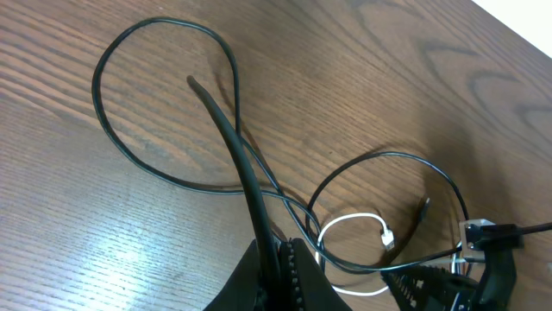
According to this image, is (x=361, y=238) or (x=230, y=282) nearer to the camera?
(x=230, y=282)

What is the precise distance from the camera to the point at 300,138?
31.9 cm

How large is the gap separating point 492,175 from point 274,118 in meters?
0.338

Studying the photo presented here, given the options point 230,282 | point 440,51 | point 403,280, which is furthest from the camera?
point 440,51

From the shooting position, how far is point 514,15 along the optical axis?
1.290ft

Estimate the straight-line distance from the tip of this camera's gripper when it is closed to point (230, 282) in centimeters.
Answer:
3.2

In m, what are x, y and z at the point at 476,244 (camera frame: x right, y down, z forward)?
(0.188, 0.085, 0.264)

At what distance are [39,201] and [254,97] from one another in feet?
0.731

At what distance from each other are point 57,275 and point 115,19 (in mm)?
243

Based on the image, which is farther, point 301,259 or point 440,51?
point 440,51

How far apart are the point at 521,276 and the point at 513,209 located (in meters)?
0.104

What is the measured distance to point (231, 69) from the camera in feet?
0.970

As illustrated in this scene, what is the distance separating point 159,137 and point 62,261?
142mm

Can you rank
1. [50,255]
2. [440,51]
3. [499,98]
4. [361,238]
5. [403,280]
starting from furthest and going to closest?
1. [499,98]
2. [440,51]
3. [361,238]
4. [403,280]
5. [50,255]

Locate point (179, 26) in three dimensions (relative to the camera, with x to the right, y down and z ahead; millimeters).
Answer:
(-99, -130, 280)

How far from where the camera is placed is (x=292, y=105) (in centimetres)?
31.6

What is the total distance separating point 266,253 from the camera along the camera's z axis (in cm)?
8.2

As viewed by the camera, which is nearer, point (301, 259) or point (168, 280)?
point (301, 259)

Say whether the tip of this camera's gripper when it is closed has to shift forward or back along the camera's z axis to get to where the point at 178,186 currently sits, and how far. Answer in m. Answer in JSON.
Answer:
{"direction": "forward", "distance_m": 0.186}

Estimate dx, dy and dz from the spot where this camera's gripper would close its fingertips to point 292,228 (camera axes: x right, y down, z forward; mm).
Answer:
(17, 48, 222)

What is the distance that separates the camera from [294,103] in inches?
12.45

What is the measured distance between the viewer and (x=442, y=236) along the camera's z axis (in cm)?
38.0

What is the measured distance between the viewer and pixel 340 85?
1.089 ft

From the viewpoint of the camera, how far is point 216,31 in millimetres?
291

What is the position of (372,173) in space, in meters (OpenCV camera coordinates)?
(0.116, 0.021, 0.346)

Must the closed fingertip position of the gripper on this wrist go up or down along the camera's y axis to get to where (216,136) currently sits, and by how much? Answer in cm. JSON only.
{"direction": "up", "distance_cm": 5.4}

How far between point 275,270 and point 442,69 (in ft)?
1.315
